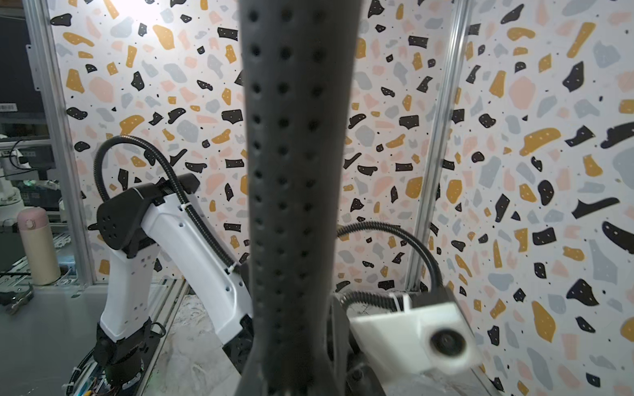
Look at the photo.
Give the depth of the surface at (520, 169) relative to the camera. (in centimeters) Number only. 59.7
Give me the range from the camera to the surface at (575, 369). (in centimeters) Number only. 51.0
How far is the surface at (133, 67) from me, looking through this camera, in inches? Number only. 25.2
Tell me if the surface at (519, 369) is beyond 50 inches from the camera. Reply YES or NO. NO
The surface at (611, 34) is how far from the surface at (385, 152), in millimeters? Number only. 454
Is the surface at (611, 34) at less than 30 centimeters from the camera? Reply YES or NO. NO
